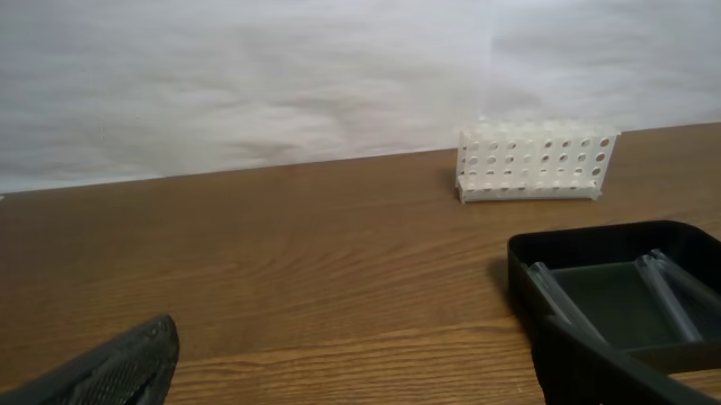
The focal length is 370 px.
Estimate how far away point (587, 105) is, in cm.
63.8
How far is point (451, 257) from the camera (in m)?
0.39
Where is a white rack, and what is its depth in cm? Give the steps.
Pixel: (524, 159)
Edge pixels: (457, 161), (608, 161)
Size in pixels = 608 − 457 = 151 px
True size ≈ 18.7 cm
Distance from the camera = focal length × true size / size in pixels = 370 × 18.7 / 151 = 45.8 cm
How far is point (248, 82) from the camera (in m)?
0.56
